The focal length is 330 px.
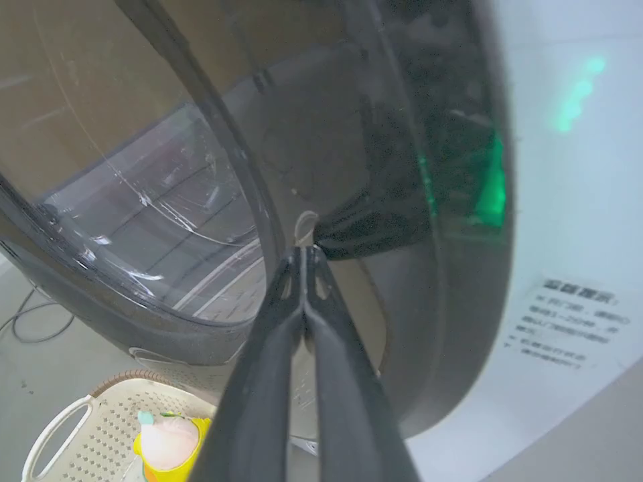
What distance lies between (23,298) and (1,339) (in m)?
0.120

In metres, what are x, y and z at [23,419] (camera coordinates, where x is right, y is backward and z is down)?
(-0.567, -0.560, 0.341)

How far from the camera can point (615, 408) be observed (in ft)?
1.739

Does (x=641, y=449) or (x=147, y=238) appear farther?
(x=641, y=449)

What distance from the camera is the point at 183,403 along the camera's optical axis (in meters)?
0.440

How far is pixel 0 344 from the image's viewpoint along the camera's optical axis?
0.680 m

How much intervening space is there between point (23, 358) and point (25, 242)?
0.557m

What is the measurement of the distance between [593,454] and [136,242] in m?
0.697

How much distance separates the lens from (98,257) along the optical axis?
32.6 cm

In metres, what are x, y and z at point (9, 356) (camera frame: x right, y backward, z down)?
(-0.693, -0.657, 0.258)

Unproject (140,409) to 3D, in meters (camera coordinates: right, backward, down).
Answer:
(-0.288, -0.496, 0.269)

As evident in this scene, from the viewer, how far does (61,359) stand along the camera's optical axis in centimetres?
64.7

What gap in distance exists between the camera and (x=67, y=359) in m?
0.648

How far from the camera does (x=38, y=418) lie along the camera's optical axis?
22.12 inches

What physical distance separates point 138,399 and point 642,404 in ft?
2.635

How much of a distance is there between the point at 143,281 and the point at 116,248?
0.155 feet

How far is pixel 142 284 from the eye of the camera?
0.325 m

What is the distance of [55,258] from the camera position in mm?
314

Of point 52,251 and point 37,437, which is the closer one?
point 52,251

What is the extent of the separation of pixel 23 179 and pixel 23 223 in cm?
4.6
